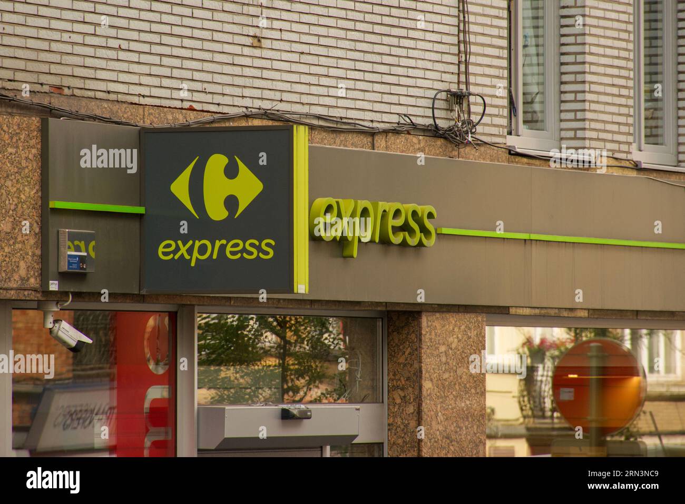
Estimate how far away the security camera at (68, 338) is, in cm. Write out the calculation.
Edges: (54, 319), (90, 344)
Real span ≈ 31.4 cm
Span in pixels = √((90 − 54)² + (344 − 319)²) = 44 px
Focal length ≈ 2030 px
Distance = focal length × real span ÷ span in pixels = 2030 × 31.4 ÷ 44 = 1448.7 cm
